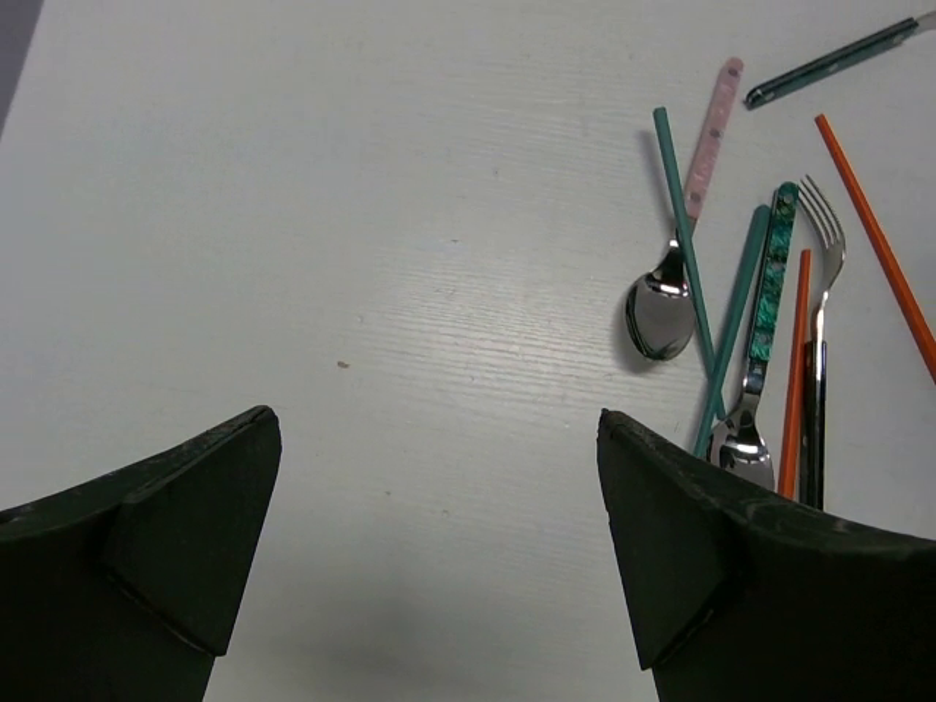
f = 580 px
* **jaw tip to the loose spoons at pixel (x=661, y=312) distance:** 21.3 cm
